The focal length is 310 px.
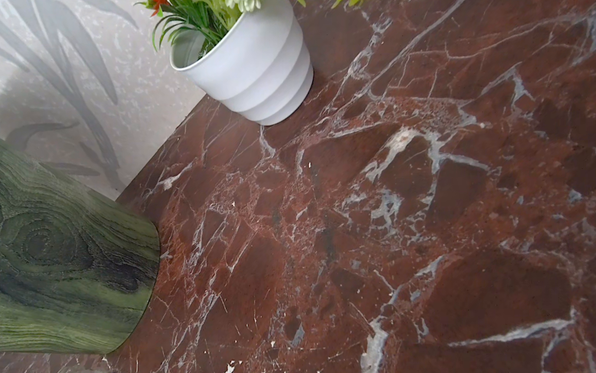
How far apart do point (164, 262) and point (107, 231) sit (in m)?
0.078

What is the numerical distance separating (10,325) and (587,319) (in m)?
0.432

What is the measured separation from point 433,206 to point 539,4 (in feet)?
0.521

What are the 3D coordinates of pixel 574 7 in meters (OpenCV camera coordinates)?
(0.184, -0.111, 0.242)

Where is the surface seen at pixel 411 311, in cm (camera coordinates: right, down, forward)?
(7.3, 7.8, 20.5)

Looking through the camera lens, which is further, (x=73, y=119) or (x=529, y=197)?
(x=73, y=119)

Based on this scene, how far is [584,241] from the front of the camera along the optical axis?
178 mm

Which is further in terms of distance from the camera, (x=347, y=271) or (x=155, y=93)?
(x=155, y=93)

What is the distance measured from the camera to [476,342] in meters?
0.180

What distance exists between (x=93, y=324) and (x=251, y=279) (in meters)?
0.196

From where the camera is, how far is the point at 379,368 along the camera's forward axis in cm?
19.8

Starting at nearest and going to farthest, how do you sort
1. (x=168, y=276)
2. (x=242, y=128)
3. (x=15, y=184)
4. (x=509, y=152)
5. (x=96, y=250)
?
(x=509, y=152), (x=15, y=184), (x=96, y=250), (x=168, y=276), (x=242, y=128)

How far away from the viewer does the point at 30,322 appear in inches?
10.60

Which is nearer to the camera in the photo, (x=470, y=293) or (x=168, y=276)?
(x=470, y=293)

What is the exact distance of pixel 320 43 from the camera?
390 millimetres

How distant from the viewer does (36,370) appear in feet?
1.496

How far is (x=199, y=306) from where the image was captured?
0.311m

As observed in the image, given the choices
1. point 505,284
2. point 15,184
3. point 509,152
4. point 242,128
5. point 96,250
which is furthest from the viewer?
point 242,128

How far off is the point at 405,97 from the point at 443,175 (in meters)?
0.082

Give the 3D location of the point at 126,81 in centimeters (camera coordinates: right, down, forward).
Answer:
(-27.1, -15.2, 48.1)

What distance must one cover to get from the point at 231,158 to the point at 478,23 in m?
0.272

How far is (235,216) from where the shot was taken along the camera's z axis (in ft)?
1.118

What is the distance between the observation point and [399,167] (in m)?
0.258
